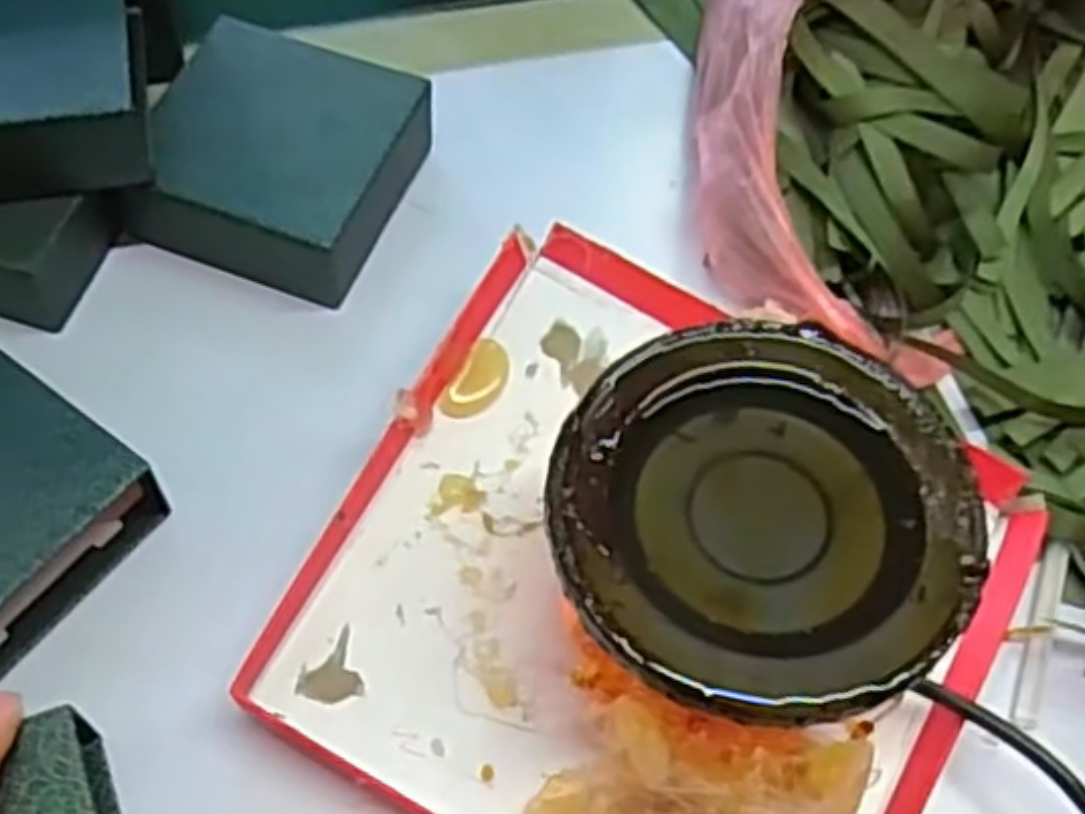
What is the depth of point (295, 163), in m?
0.421
